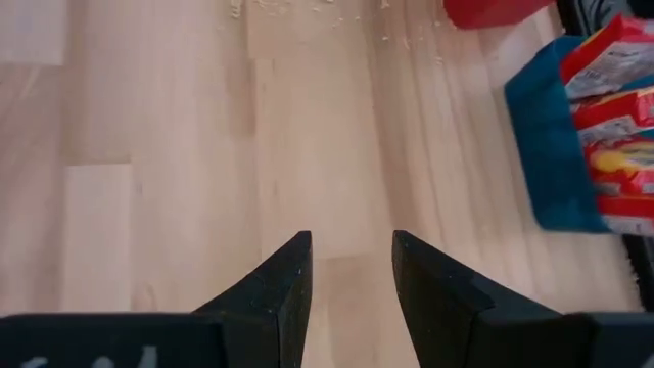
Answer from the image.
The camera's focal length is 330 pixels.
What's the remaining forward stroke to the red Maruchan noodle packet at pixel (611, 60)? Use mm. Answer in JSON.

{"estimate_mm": 191}

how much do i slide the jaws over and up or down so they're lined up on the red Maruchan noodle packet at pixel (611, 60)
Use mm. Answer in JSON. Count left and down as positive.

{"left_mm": -224, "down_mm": -58}

